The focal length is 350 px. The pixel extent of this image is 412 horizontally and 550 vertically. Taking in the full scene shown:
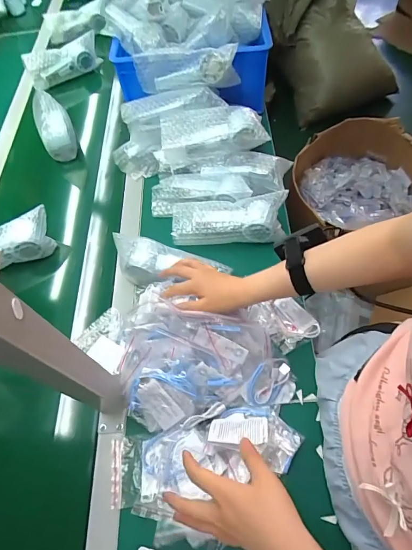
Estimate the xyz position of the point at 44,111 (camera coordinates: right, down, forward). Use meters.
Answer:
(-0.381, -0.383, 0.822)

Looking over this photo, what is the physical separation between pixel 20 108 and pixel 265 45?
0.616m

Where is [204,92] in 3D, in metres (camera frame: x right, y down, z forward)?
(-0.003, -0.362, 0.694)

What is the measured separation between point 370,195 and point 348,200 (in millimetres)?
83

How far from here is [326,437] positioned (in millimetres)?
432

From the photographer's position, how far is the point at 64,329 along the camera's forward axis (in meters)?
1.114

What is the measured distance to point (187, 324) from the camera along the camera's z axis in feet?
1.645

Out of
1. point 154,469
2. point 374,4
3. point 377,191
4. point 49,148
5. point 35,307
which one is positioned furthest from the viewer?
point 374,4

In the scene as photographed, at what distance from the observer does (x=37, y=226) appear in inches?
26.35

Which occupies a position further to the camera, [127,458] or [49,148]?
[49,148]

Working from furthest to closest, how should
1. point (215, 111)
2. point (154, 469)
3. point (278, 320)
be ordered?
point (215, 111), point (278, 320), point (154, 469)

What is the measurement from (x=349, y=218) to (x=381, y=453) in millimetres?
1045

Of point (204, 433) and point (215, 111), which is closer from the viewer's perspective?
point (204, 433)

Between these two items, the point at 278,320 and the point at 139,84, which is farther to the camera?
the point at 139,84

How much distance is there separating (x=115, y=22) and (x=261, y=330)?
72.0 cm

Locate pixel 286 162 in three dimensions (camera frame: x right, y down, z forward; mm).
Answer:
(163, -229, 712)

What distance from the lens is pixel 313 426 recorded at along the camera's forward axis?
0.514 metres

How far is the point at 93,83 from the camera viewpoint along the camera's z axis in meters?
1.054

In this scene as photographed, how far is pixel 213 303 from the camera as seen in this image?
0.488m

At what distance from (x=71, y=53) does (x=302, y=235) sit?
2.925 ft

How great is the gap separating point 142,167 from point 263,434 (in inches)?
23.36

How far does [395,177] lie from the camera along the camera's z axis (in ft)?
4.499

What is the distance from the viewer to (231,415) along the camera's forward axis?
503 mm
